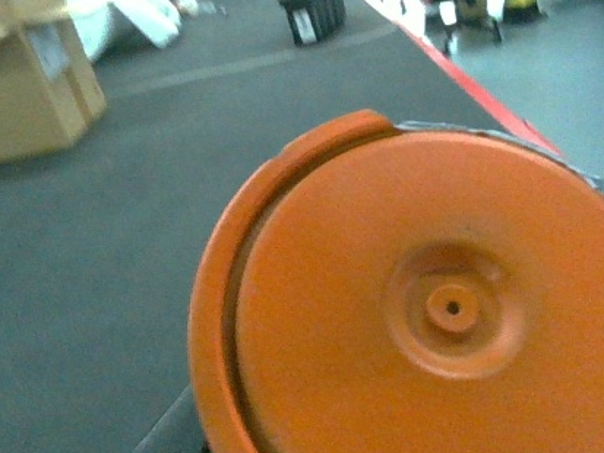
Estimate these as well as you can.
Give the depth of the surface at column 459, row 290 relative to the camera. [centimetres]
Roughly 7.0cm
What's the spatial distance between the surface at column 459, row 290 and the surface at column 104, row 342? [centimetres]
Roughly 58.4cm
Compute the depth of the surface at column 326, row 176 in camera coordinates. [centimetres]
Roughly 7.1cm
